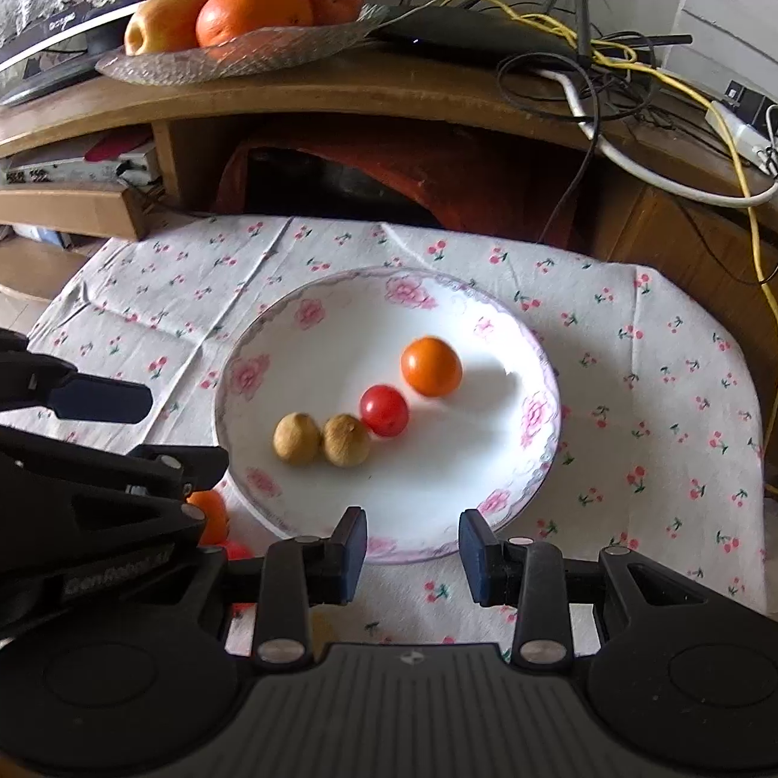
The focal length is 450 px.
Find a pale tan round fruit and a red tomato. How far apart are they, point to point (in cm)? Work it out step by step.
Pale tan round fruit: pixel (296, 438), depth ~ 22.0 cm
Red tomato: pixel (383, 409), depth ~ 23.0 cm
Gap across the image ~ 4.6 cm
Depth gap = 23.0 - 22.0 = 1.0 cm
Straight-line distance = sqrt(gap across the image**2 + depth gap**2) = sqrt(4.6**2 + 1.0**2) = 4.7 cm
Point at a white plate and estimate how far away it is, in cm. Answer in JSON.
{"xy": [479, 447], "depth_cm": 24.4}
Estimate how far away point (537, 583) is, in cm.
7.8
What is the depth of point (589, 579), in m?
0.085
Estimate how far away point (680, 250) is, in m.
0.284
